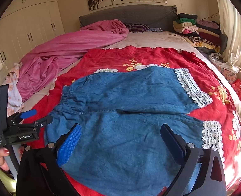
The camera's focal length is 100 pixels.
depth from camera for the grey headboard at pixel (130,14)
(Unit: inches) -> The grey headboard at pixel (130,14) sits about 54.6 in away.
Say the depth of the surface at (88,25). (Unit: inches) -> It's about 66.3 in away.
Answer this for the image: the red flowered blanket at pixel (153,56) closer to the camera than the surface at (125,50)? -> Yes
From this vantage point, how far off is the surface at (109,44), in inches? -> Close to 32.0 in.
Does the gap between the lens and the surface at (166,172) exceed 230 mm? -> No
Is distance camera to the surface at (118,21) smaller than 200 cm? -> Yes
